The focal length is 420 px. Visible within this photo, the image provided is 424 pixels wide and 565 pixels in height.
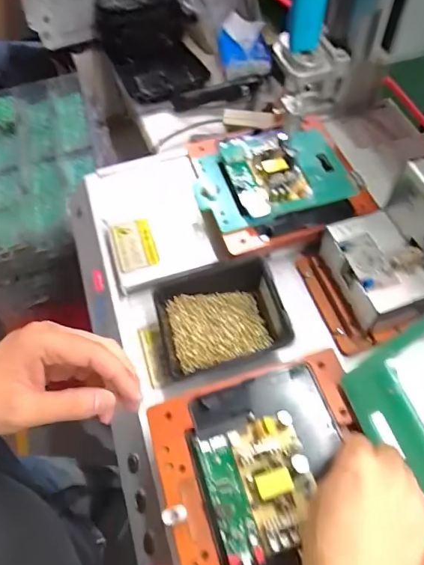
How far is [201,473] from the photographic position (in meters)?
0.38

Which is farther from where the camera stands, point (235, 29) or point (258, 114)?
point (235, 29)

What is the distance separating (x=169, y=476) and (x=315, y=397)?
0.508ft

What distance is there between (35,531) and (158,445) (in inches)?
4.65

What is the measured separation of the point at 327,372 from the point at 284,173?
0.830 feet

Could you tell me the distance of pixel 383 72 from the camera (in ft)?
2.18

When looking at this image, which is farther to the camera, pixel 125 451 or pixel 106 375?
pixel 125 451

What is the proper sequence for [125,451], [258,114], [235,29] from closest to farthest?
[125,451], [258,114], [235,29]

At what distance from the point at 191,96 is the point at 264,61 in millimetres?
174

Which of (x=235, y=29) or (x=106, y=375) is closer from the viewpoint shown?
(x=106, y=375)

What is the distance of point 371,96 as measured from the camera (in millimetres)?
713

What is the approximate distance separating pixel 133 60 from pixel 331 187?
801mm

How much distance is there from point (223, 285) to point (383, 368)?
22.0 cm

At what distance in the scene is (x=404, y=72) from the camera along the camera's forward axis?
0.72m

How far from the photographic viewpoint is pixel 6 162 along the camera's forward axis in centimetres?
100.6

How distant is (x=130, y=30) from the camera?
3.251 feet

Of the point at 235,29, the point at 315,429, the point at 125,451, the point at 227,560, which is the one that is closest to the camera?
the point at 227,560

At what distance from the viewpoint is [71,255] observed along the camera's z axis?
887 millimetres

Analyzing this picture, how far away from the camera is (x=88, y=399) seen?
30.5 cm

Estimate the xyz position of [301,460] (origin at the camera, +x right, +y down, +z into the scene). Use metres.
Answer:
(0.074, 0.148, 0.346)

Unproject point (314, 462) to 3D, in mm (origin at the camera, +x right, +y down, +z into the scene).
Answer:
(95, 167, 387)

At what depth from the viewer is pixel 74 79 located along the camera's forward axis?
113.4cm

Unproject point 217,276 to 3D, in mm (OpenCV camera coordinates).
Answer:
(7, -7, 500)
